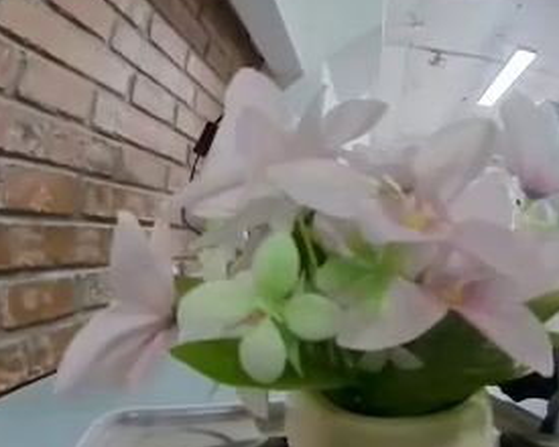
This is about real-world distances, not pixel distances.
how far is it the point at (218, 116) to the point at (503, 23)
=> 109.8 in
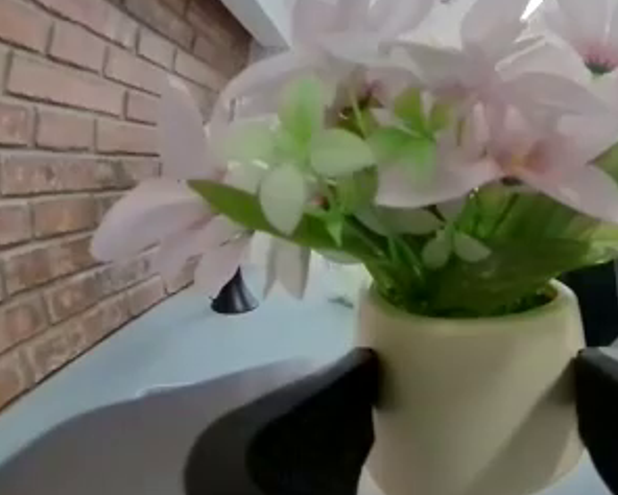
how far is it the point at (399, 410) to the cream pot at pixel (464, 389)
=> 1.0 in
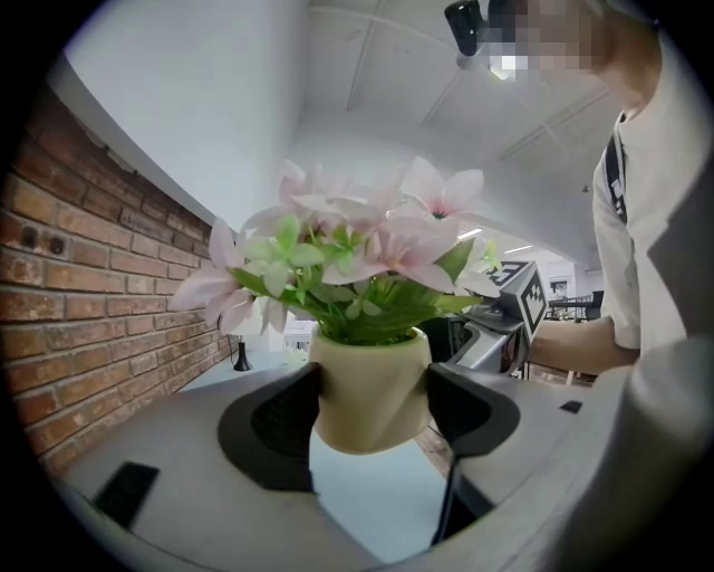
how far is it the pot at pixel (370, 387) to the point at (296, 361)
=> 32.5 in
